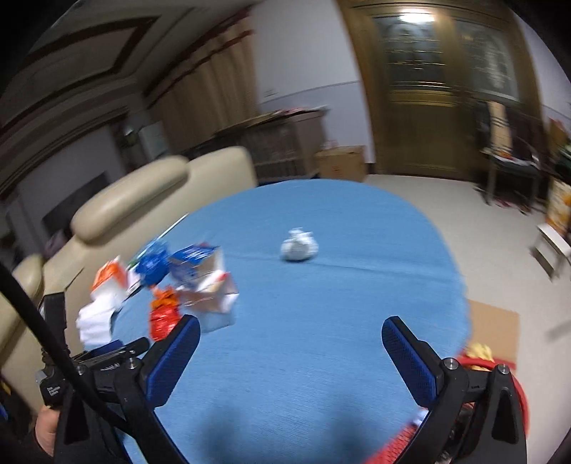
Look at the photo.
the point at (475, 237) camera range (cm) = 111
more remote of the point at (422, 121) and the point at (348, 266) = point at (422, 121)
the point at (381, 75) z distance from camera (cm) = 160
